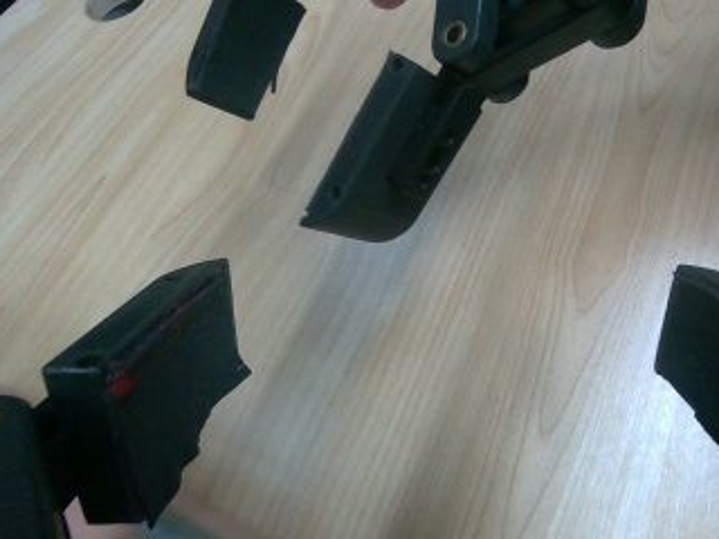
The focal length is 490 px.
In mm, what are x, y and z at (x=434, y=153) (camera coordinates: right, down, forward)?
(16, -24, 102)

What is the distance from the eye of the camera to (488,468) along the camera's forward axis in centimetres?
19.6

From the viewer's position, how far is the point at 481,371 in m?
0.213

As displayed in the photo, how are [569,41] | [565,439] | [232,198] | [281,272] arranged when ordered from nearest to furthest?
[569,41]
[565,439]
[281,272]
[232,198]

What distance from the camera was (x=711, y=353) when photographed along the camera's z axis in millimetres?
78

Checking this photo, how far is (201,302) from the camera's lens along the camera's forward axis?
74 millimetres

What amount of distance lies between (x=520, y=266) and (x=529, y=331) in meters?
0.033

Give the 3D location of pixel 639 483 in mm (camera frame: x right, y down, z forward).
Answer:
(111, 85, 182)

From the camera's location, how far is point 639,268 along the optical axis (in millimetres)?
220

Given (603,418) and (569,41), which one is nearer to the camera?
(569,41)

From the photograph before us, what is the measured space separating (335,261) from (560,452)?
0.448 ft

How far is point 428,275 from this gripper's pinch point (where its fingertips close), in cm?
12.8

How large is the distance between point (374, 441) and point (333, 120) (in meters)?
0.186

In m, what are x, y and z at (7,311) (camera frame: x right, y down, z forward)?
(-0.188, 0.022, 0.278)

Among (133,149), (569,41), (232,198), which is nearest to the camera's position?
(569,41)

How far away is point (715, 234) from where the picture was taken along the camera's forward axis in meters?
0.219

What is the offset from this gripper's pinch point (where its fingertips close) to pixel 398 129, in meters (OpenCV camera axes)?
(-0.012, -0.035, -0.016)

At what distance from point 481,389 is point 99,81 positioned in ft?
1.073

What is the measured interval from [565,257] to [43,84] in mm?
368

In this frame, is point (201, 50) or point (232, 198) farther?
point (232, 198)

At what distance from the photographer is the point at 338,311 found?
0.788 feet

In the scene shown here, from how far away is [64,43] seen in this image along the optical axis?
0.378 metres

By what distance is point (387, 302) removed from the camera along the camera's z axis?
237mm

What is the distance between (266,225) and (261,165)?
0.043 m

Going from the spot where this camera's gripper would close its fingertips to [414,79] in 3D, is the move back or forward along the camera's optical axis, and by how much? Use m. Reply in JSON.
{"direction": "back", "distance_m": 0.019}

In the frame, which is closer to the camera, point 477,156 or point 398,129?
point 398,129

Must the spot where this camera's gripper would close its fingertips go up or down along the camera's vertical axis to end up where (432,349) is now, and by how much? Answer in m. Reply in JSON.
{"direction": "down", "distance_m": 0.029}
